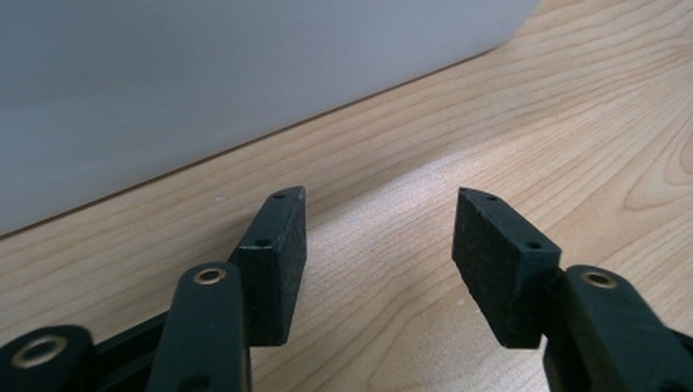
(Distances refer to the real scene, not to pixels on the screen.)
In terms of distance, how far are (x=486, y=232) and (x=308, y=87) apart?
0.244ft

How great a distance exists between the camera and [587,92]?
17.9 cm

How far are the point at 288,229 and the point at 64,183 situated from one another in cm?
6.7

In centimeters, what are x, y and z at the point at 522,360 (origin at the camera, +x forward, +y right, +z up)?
(11.1, 5.5, -5.1)

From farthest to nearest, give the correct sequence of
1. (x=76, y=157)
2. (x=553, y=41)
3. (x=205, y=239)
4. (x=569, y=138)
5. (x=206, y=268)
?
1. (x=553, y=41)
2. (x=569, y=138)
3. (x=205, y=239)
4. (x=76, y=157)
5. (x=206, y=268)

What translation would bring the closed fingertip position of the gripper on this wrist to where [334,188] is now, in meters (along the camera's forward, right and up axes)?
(0.016, -0.014, 0.010)

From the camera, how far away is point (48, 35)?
63 mm

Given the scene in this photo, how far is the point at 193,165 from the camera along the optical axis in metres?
0.124

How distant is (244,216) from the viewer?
11.9 centimetres

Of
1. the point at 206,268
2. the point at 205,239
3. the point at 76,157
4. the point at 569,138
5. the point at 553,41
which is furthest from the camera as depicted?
the point at 553,41

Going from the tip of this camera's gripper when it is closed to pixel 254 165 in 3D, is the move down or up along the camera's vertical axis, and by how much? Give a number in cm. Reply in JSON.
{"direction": "up", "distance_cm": 1.9}

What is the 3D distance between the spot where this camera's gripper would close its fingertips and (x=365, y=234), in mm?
11

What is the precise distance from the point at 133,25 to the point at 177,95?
24 mm

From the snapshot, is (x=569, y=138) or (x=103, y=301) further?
(x=569, y=138)

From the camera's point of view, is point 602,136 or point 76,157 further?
point 602,136

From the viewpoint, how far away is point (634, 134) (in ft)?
0.554

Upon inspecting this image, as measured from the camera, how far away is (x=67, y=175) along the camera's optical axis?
0.094 metres

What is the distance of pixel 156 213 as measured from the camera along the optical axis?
114 mm

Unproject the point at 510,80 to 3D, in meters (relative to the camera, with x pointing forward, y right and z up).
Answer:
(0.173, 0.080, 0.057)

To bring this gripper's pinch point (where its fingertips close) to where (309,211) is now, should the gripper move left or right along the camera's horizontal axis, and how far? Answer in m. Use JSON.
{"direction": "left", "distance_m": 0.022}

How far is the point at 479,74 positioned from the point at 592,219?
8.2cm

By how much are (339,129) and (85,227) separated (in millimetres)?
92

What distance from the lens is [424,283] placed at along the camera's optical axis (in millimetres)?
118

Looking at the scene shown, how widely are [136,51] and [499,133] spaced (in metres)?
0.138

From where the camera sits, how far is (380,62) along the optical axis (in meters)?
0.131

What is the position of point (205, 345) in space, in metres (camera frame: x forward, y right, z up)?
(0.052, -0.021, -0.022)

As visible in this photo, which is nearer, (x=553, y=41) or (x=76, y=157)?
(x=76, y=157)
